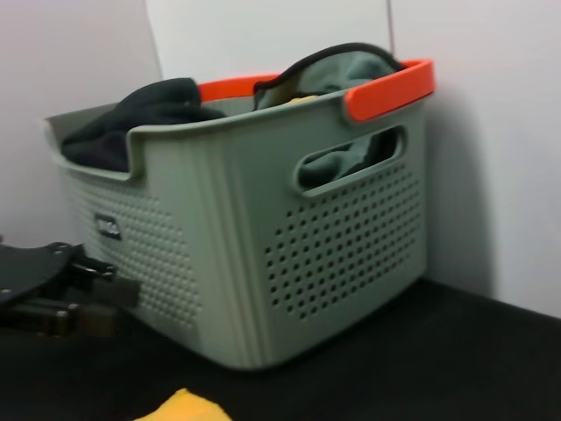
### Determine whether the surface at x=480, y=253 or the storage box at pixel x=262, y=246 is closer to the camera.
It looks like the storage box at pixel x=262, y=246 is nearer.

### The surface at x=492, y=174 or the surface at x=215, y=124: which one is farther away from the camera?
The surface at x=492, y=174 is further away.

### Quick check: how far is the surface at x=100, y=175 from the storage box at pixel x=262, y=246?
That's roughly 151 millimeters.

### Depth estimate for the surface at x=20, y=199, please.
I'd say 696 millimeters.

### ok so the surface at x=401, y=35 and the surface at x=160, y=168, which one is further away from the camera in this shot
My answer is the surface at x=401, y=35.

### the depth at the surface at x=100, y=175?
It's roughly 419 millimeters from the lens.

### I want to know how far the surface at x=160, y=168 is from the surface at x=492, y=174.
Approximately 287 millimeters.

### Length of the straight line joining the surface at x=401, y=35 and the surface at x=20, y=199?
They're about 516 millimeters apart.

